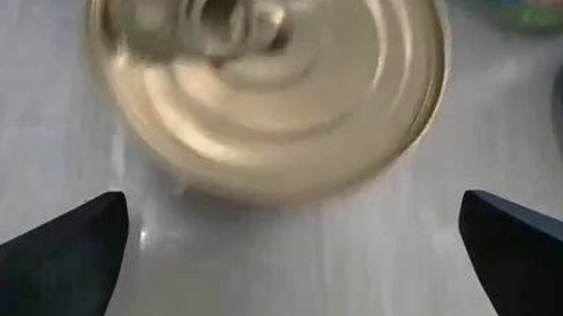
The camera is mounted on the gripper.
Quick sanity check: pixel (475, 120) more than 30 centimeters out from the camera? nope
